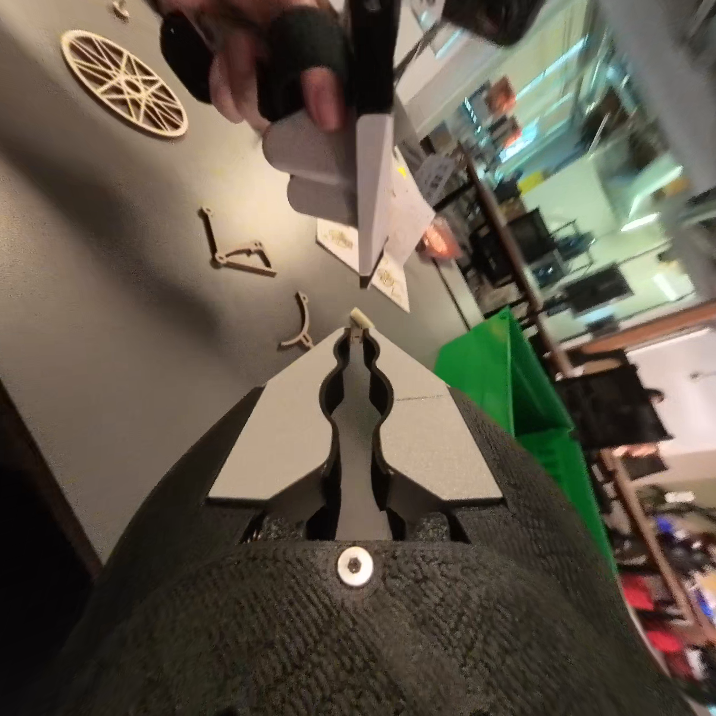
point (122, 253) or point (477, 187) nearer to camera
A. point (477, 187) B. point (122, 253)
B. point (122, 253)
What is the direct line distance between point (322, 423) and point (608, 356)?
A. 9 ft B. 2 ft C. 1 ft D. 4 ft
A. 9 ft
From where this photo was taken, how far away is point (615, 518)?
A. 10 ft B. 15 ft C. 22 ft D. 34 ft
B. 15 ft
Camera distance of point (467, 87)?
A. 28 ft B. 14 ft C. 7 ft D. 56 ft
B. 14 ft
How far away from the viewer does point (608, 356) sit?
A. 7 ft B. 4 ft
A. 7 ft
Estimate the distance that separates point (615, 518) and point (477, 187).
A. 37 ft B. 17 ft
B. 17 ft
